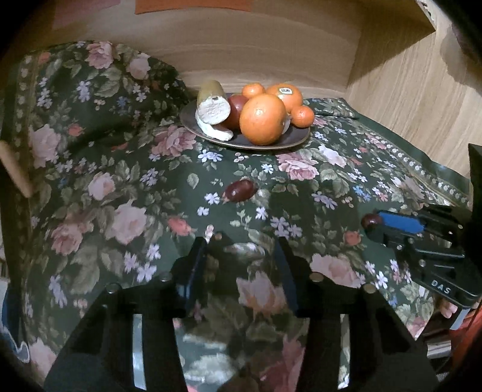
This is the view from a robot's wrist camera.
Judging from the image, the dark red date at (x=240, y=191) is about 3.3cm long.
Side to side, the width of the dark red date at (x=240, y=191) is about 1.9cm.
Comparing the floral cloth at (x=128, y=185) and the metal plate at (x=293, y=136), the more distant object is the metal plate.
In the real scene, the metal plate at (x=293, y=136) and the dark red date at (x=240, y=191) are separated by 13.3cm, point to point.
